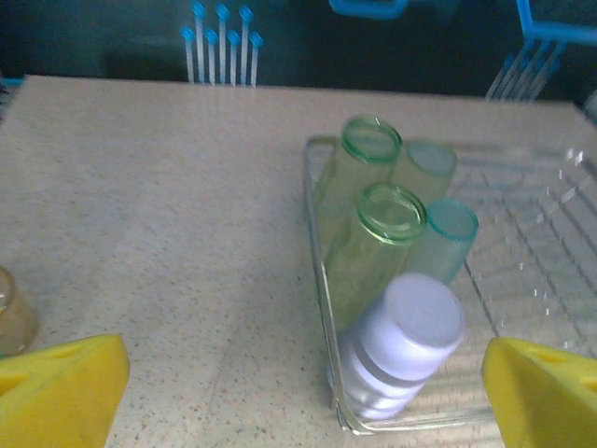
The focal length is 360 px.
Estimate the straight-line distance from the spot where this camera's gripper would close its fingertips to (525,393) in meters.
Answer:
0.050

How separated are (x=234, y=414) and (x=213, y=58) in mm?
548

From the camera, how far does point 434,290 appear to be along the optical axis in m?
0.264

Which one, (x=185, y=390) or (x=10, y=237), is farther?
(x=10, y=237)

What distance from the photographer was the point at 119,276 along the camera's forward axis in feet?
1.310

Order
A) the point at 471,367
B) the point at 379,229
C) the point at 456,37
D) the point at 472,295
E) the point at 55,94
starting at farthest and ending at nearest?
1. the point at 456,37
2. the point at 55,94
3. the point at 472,295
4. the point at 471,367
5. the point at 379,229

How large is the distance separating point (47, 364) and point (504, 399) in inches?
3.97

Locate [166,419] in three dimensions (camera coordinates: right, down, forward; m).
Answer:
(-0.118, 0.175, 0.322)

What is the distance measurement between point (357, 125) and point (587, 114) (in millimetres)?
777

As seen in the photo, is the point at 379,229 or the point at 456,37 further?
the point at 456,37

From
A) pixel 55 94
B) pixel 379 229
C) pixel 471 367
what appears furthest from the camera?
pixel 55 94

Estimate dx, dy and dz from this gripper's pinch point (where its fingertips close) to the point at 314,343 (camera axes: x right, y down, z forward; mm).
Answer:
(16, 93, 295)

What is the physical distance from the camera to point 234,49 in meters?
0.613

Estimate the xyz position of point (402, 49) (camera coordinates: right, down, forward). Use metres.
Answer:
(0.190, -0.318, 0.658)

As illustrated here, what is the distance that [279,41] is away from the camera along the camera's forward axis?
61.5 cm

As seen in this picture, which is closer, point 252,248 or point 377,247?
point 377,247

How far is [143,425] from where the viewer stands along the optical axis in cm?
31.7

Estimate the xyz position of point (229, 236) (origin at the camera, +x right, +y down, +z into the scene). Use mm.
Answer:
(-87, 16, 454)

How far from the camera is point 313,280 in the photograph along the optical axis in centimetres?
43.5

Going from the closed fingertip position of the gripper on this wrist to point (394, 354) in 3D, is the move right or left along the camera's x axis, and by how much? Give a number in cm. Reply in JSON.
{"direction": "right", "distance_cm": 6.5}

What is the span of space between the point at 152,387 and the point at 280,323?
5.43 inches

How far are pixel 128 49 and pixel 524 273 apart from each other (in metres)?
0.691

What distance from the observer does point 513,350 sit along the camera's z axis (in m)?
0.081

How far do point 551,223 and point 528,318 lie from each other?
0.197m

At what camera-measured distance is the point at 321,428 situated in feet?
1.106

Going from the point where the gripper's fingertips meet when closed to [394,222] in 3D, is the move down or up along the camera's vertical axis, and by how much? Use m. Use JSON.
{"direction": "up", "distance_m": 0.035}

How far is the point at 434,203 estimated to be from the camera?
14.41 inches
